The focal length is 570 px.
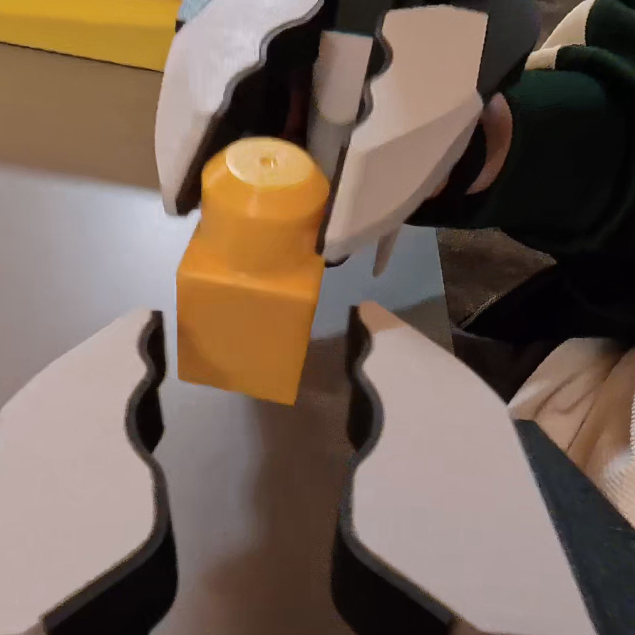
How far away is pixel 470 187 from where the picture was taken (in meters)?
0.27

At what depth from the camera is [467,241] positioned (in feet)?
5.15

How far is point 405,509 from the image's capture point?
0.08m

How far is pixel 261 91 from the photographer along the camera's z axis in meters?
0.14

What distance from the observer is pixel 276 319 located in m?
0.13

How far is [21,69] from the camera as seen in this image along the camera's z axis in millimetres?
381

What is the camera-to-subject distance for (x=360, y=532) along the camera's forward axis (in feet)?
0.24

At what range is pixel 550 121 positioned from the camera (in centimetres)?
27.9

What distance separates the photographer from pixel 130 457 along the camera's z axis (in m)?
0.08

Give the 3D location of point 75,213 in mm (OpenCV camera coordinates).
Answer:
(-129, -53, 295)

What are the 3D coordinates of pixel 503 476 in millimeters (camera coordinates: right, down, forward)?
(26, 23, 83)

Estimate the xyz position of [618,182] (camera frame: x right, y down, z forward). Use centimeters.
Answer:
(14.4, -6.3, 30.1)
